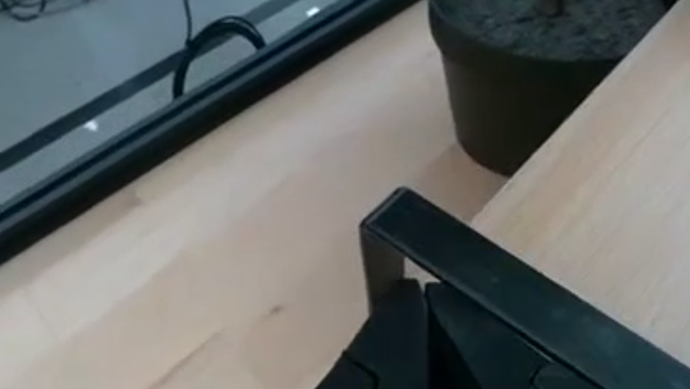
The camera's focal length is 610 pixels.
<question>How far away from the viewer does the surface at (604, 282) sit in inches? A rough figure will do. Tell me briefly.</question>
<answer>5 inches from the camera.</answer>
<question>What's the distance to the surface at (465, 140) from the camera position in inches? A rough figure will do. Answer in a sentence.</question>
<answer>The camera is 13 inches from the surface at (465, 140).</answer>
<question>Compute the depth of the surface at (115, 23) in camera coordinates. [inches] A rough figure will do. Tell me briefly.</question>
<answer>Close to 71 inches.</answer>
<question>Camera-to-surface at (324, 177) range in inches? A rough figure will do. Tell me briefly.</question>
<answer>Estimated at 14 inches.</answer>
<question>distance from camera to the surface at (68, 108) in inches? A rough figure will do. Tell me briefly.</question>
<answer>Somewhere near 63 inches.</answer>
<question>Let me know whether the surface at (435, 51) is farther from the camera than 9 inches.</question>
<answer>yes</answer>
